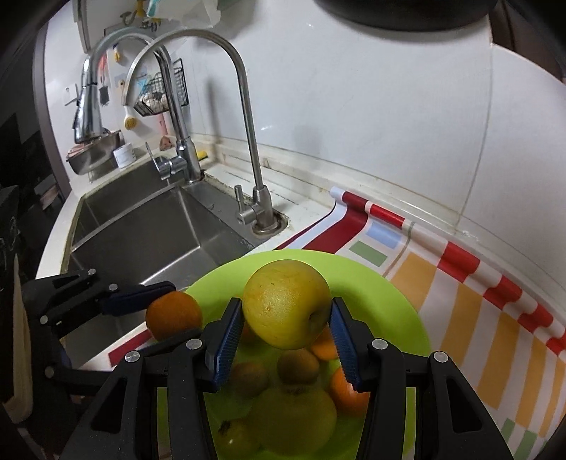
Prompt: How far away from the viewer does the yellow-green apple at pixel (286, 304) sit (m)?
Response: Estimated at 0.095 m.

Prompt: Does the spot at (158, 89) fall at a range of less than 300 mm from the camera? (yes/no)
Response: No.

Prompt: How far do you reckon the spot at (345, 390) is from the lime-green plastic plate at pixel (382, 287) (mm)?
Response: That's roughly 97 mm.

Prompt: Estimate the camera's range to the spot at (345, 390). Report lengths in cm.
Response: The depth is 10.3 cm.

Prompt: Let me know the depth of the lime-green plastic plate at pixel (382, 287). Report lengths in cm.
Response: Maybe 17.2 cm.

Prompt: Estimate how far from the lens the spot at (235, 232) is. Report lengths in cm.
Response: 30.7 cm, roughly.

